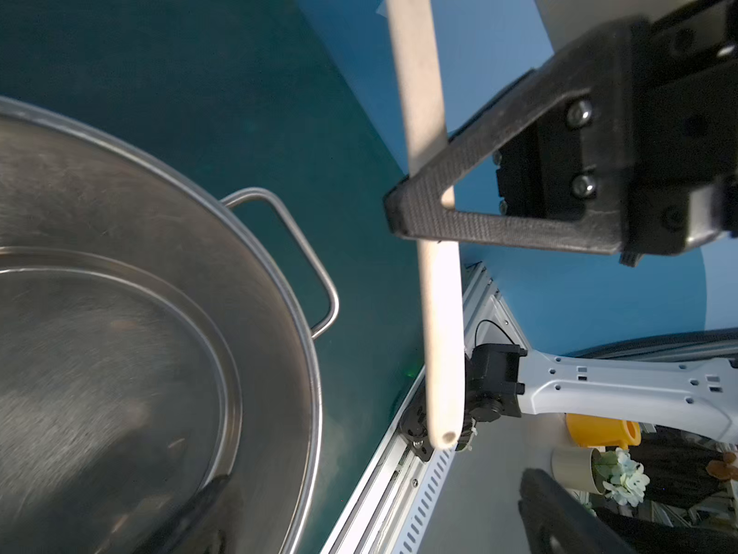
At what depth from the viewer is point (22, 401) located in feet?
0.76

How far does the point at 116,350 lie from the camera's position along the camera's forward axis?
0.874 ft

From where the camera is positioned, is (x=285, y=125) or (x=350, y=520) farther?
(x=285, y=125)

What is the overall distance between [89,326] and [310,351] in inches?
8.03

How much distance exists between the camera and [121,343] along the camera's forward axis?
26.9 cm

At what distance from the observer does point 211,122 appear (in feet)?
1.21

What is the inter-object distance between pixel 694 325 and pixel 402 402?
0.50m

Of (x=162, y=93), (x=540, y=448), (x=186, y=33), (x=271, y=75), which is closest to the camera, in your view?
(x=162, y=93)

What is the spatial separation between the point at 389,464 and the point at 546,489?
0.36m

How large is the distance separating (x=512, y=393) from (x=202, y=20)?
561 mm

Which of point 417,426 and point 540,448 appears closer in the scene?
point 417,426

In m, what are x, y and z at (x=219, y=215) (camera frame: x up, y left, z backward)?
(0.031, 0.081, -0.176)

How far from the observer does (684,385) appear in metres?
0.29

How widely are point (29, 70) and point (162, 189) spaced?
0.796 feet

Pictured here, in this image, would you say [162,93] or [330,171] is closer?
[162,93]

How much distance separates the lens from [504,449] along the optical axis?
548 mm

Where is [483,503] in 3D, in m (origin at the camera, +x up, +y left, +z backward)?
(-0.344, -0.187, -0.484)

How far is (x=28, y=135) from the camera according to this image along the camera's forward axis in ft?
0.47

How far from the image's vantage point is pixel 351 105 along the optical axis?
1.712 ft

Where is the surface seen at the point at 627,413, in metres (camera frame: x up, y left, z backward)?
(-0.136, -0.275, -0.311)

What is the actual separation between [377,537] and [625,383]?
1.070 feet

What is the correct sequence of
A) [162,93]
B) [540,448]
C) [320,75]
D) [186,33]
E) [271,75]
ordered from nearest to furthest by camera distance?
[162,93]
[186,33]
[271,75]
[320,75]
[540,448]

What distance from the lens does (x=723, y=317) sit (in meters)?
0.45
